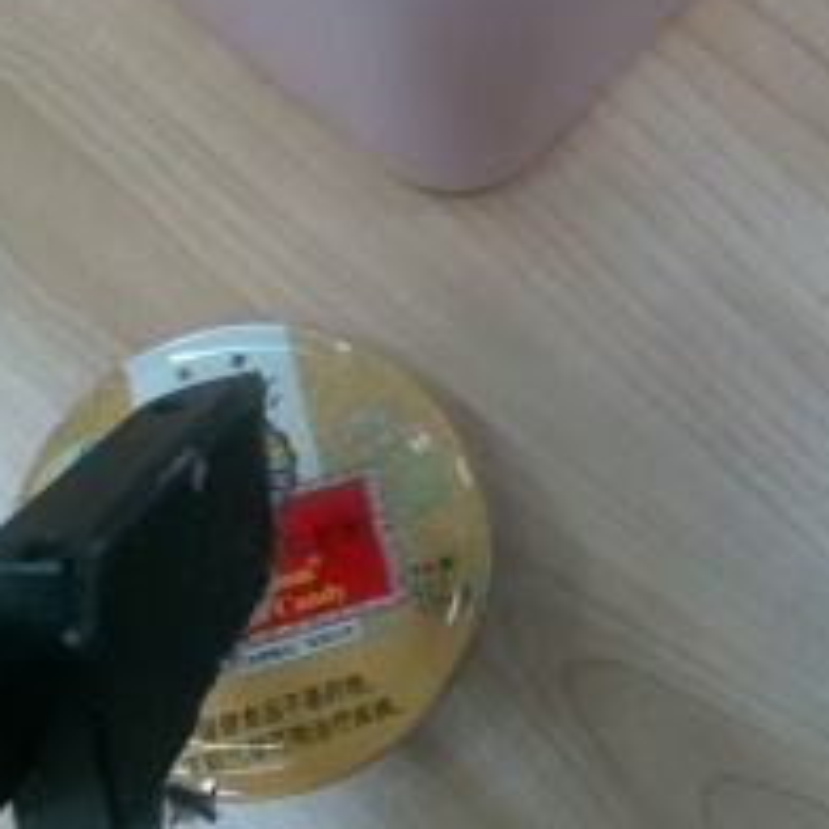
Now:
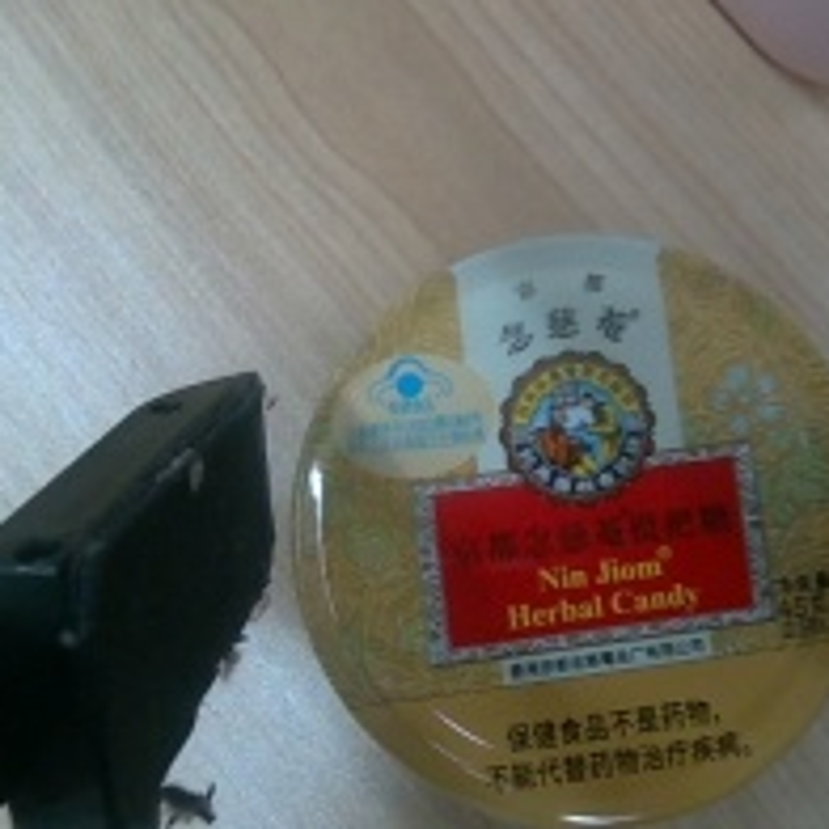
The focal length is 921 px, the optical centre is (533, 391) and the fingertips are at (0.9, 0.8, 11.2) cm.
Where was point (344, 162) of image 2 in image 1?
[64, 304]
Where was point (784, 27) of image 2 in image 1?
[390, 152]
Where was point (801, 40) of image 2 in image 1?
[405, 159]
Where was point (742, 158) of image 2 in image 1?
[389, 255]
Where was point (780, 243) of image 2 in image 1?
[428, 316]
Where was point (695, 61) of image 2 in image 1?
[344, 187]
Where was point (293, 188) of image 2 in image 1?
[23, 330]
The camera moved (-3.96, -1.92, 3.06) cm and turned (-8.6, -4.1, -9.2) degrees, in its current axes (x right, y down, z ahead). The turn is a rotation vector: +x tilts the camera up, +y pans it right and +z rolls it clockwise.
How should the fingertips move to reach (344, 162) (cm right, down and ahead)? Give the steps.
Match in image 1: (64, 304)
Lens distortion: small
With the camera's turn undone = (64, 304) rotated by (8.6, 4.1, 9.2) degrees = (162, 98)
Parallax in x = 162 - 344 = -182 px
Pixels from centre = 162 - 533 = -371 px
Depth = (focal length × move right - pixels from centre × move ahead) / parallax = (921 × (-3.96) - (-371) × 3.06) / (-182) = (-3647.16 - (-1135.26)) / (-182) = -2511.9 / (-182) = 13.8 cm
Right of the camera = (x - centre x) × depth / focal length = (344 - 533) × 13.8 / 921 = -2.8 cm
Down from the camera = (y - centre y) × depth / focal length = (162 - 391) × 13.8 / 921 = -3.4 cm
Offset = (right, down, depth) - fingertips = (-2.8, -3.4, 13.8) - (0.9, 0.8, 11.2) = (-3.7, -4.2, 2.6) cm
Would closing now pinch that exact spot? no
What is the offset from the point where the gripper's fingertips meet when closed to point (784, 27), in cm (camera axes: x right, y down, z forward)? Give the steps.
Match in image 1: (390, 152)
Lens distortion: small
With the camera's turn undone = (390, 152) rotated by (8.6, 4.1, 9.2) degrees = (504, -16)
Parallax in x = 504 - 784 = -280 px
Pixels from centre = 504 - 533 = -29 px
Depth = (focal length × move right - pixels from centre × move ahead) / parallax = (921 × (-3.96) - (-29) × 3.06) / (-280) = (-3647.16 - (-88.74)) / (-280) = -3558.42 / (-280) = 12.7 cm
Right of the camera = (x - centre x) × depth / focal length = (784 - 533) × 12.7 / 921 = 3.5 cm
Down from the camera = (y - centre y) × depth / focal length = (27 - 391) × 12.7 / 921 = -5.0 cm
Offset = (right, down, depth) - fingertips = (3.5, -5.0, 12.7) - (0.9, 0.8, 11.2) = (2.6, -5.8, 1.5) cm
Would closing now pinch that exact spot? no
